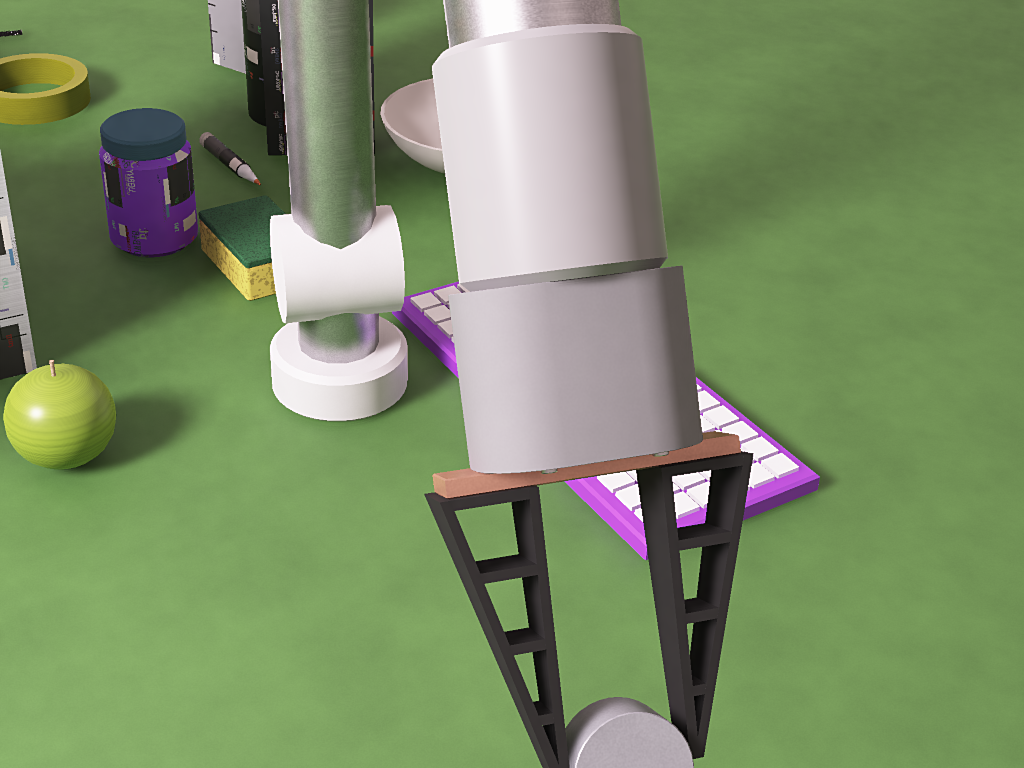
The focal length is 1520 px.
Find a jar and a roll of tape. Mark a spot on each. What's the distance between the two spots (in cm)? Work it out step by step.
Jar: pixel (148, 182), depth ≈ 108.4 cm
Roll of tape: pixel (43, 101), depth ≈ 129.2 cm
Difference in the image plane ≈ 16.9 cm
Depth difference = 129.2 − 108.4 = 20.8 cm
Straight-line distance = √(difference in the image plane² + depth difference²) = √(16.9² + 20.8²) = 26.8 cm
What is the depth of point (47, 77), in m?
1.366
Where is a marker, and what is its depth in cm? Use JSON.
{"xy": [227, 157], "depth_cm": 123.9}
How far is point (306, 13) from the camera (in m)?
0.846
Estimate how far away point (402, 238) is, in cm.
116.3
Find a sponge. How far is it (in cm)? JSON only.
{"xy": [242, 243], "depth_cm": 108.0}
